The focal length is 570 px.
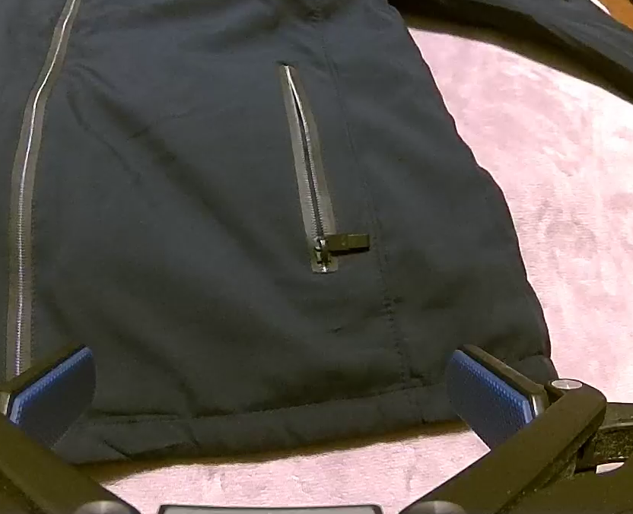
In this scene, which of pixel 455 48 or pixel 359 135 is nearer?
pixel 359 135

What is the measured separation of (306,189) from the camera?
325 mm

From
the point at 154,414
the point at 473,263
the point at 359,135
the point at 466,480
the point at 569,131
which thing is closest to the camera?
the point at 466,480

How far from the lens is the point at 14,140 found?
0.329 metres

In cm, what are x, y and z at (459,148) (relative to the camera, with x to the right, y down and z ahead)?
(9.1, -6.8, 35.0)

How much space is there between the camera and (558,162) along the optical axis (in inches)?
14.94

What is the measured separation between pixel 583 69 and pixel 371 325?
0.316m

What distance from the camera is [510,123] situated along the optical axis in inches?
15.51

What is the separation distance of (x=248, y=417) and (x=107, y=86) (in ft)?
0.788

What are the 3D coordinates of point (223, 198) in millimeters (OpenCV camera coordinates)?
(-53, -33, 318)

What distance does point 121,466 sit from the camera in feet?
0.884

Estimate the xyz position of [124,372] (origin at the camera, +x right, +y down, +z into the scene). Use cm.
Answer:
(-9.7, 6.0, 27.5)

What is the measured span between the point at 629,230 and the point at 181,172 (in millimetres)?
306

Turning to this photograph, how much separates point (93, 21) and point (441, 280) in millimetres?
347

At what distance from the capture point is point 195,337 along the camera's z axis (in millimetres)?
283

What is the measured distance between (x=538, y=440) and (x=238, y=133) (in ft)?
0.973

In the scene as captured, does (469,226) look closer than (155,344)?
No

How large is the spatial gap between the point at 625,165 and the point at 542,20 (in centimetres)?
14.2

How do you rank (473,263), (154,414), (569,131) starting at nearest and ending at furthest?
1. (154,414)
2. (473,263)
3. (569,131)

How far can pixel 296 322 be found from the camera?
0.955 ft

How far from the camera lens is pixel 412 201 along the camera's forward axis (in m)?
0.328

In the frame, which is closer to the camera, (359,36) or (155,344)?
(155,344)

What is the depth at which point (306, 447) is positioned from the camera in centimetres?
28.5
